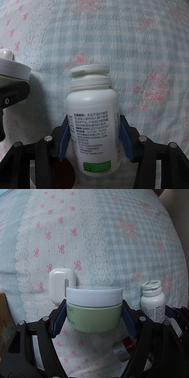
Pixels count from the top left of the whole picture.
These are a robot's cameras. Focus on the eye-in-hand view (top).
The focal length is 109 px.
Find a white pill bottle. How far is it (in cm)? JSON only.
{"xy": [92, 124], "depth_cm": 9.3}
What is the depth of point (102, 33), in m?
0.126
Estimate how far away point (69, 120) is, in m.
0.104
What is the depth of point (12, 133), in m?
0.132
